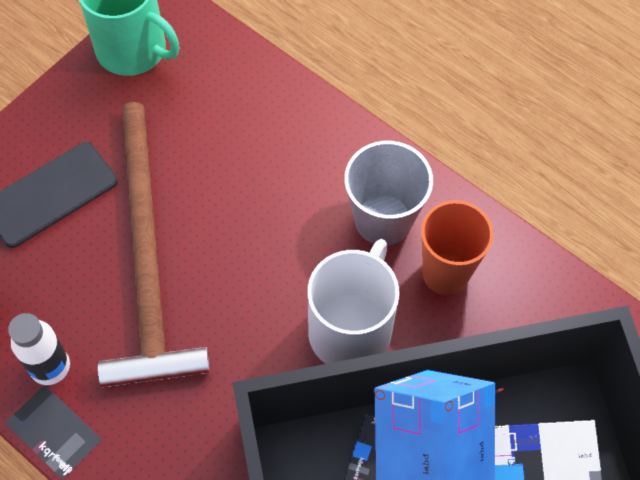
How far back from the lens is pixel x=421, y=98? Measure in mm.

2200 millimetres

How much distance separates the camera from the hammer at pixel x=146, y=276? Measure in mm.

1132 millimetres

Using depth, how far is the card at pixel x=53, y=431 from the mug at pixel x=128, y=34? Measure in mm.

443 millimetres

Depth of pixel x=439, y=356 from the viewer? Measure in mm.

1001 millimetres

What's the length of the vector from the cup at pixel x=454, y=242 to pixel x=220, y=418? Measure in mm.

308 millimetres

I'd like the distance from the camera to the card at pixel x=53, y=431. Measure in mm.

1084 millimetres

